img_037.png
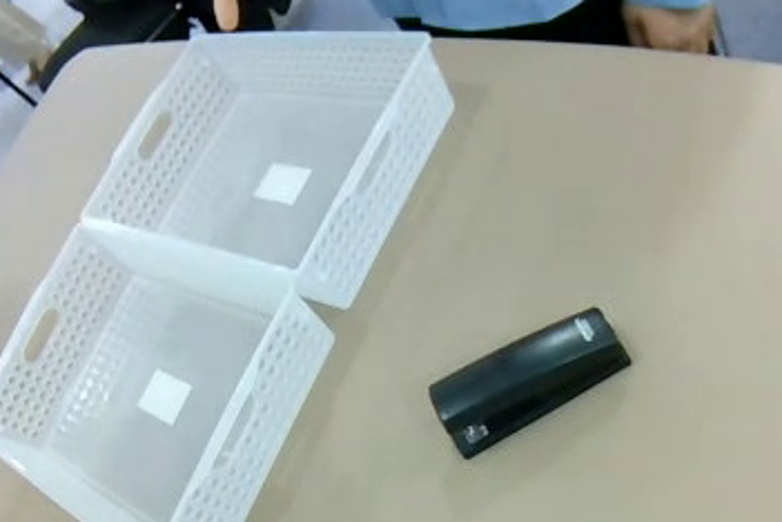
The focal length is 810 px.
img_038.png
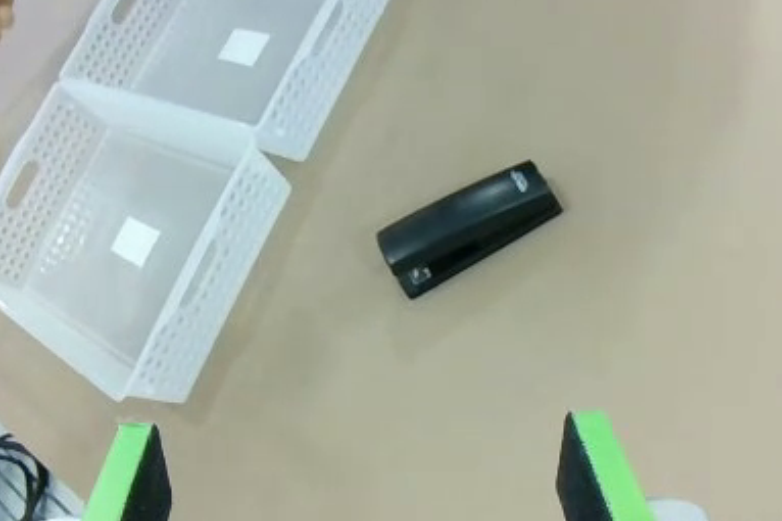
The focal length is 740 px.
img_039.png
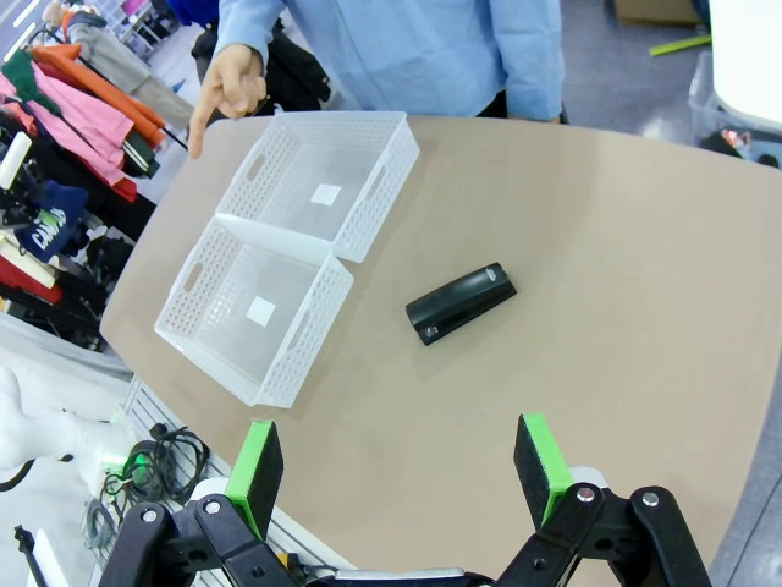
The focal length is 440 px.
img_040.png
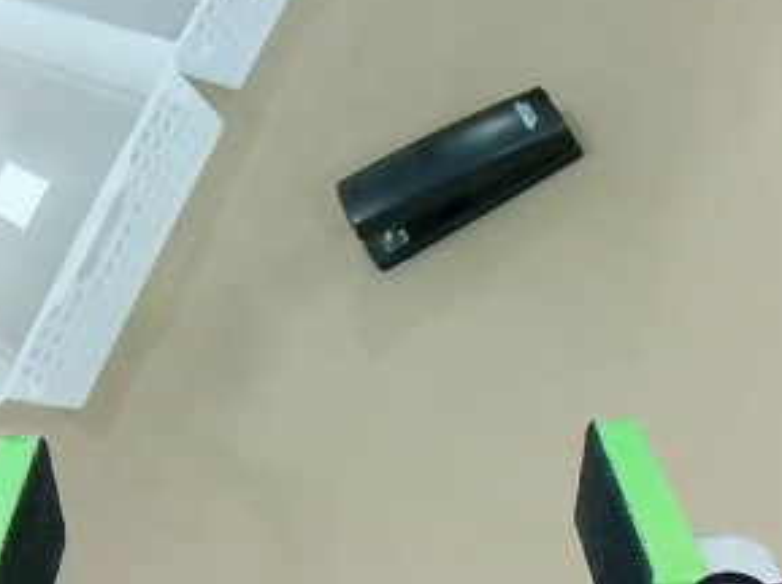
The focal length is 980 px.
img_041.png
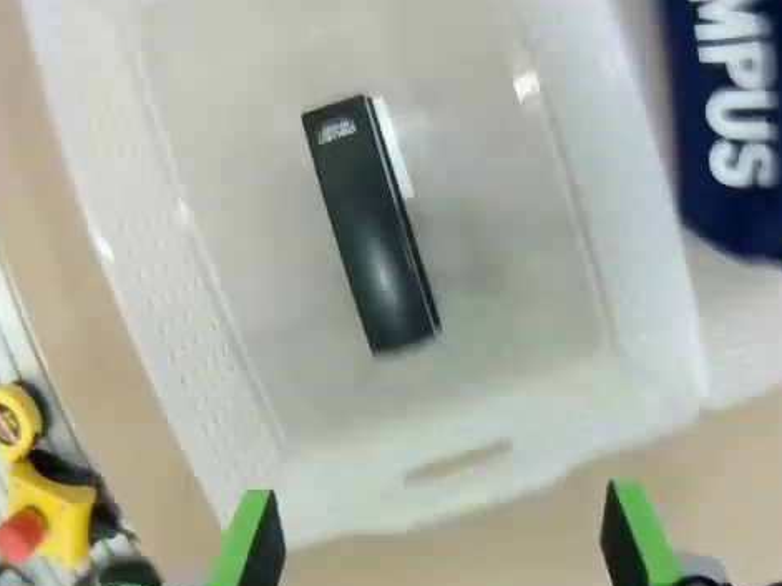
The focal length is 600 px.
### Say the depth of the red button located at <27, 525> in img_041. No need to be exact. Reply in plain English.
From the lens, the red button located at <27, 525> in img_041 is about 395 millimetres away.

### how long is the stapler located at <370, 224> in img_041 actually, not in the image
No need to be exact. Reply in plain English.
The overall length of the stapler located at <370, 224> in img_041 works out to 108 millimetres.

